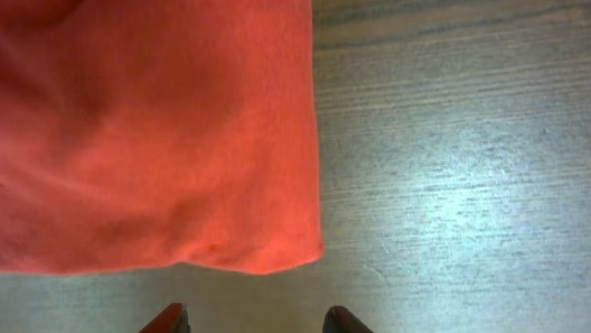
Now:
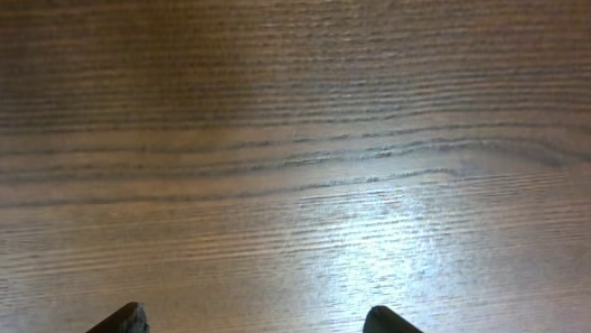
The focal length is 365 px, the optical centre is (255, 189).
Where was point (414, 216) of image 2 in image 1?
[539, 65]
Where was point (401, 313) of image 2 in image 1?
[513, 181]
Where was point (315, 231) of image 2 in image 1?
[429, 83]
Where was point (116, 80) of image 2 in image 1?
out of view
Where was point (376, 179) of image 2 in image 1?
[500, 21]
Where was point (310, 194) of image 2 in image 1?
[428, 40]
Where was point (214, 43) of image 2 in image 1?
out of view
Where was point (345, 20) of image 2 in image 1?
out of view
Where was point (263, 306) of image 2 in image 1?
[371, 168]
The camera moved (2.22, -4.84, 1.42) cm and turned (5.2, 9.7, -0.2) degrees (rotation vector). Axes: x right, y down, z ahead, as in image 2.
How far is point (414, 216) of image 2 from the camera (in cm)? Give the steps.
In image 1: (539, 65)
Lens distortion: small
Corrected for the turn = (539, 65) rotated by (-5.2, -9.7, 0.2) degrees = (446, 112)
Shift in y = 112 - 216 = -104 px
Pixels from centre = 112 - 189 = -77 px
Depth = (focal length * move down - pixels from centre * move ahead) / shift = (365 * (-4.84) - (-77) * 1.42) / (-104) = (-1766.6 - (-109.34)) / (-104) = -1657.26 / (-104) = 15.9 cm
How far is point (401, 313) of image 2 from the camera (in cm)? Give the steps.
In image 1: (513, 181)
Lens distortion: small
Corrected for the turn = (513, 181) rotated by (-5.2, -9.7, 0.2) degrees = (430, 214)
Shift in y = 214 - 313 = -99 px
Pixels from centre = 214 - 189 = 25 px
Depth = (focal length * move down - pixels from centre * move ahead) / shift = (365 * (-4.84) - 25 * 1.42) / (-99) = (-1766.6 - 35.5) / (-99) = -1802.1 / (-99) = 18.2 cm
